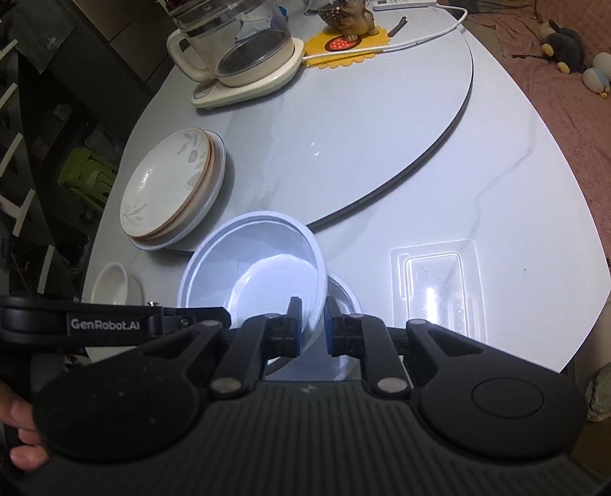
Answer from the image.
What's the range from the camera to point 405,97? Tell me briefly. -> Somewhere near 0.344 meters.
distance camera point 289,199
Tell me briefly. -> 0.332 meters or so.
How much farther than point 424,108 is point 86,96 from the camera? Answer in a sentence. -> It's 0.892 meters deeper.
Give the depth of point 134,105 relative to the camera. Answer in a sentence. -> It's about 1.343 meters away.
From where this photo was taken, how far away is point 80,169? Answer in a sentence. -> Point 80,169 sits about 1.273 meters away.
Estimate how far from the lens point 532,217 is. Tell me briefly. -> Estimated at 0.242 meters.
Calculate the distance from point 289,199 to point 405,97. Tell me briefly. -> Straight line: 0.216 meters.
